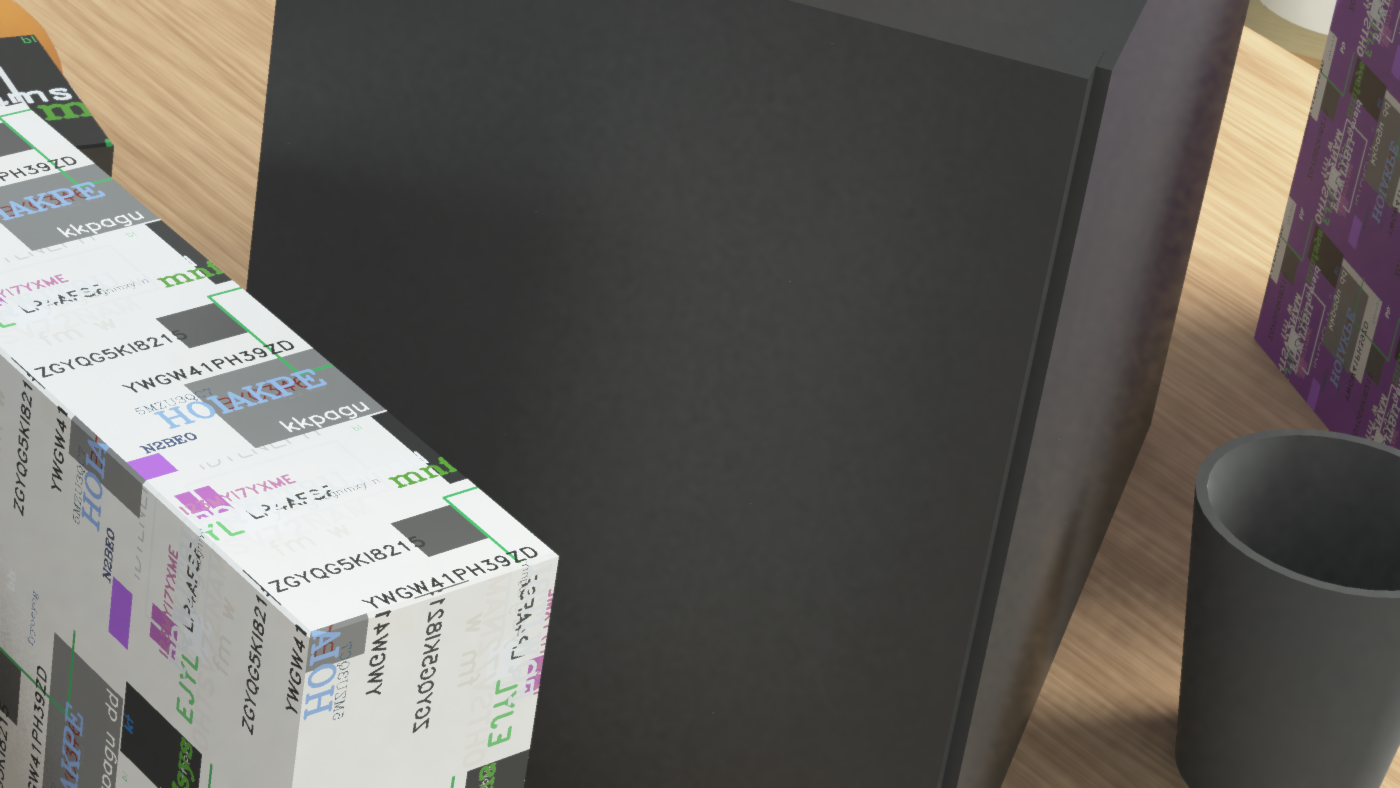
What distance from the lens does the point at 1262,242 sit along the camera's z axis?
137.6cm

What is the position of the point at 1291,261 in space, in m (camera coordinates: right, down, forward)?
(0.175, -0.039, 1.297)

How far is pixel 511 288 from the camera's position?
956 mm

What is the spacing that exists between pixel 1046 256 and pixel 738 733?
0.486 ft

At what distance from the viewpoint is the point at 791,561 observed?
969 millimetres

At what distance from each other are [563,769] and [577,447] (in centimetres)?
8.7

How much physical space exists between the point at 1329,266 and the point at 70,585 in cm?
50.1

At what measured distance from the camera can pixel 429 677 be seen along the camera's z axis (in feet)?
2.793

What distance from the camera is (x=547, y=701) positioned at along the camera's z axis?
1.007 metres

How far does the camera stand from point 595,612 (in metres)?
0.991

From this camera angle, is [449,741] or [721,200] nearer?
[449,741]

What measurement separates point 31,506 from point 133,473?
0.146ft

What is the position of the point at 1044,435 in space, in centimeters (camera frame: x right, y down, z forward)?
(7.6, 0.9, 97.0)

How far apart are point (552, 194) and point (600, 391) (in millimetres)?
48

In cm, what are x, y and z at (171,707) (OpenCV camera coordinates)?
(-10.5, 6.2, 87.1)

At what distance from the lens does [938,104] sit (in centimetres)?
90.5

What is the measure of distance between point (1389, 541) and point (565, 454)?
258 millimetres

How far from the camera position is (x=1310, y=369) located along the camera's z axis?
129.0 cm

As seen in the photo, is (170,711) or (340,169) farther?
(340,169)

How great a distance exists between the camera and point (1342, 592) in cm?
105.9
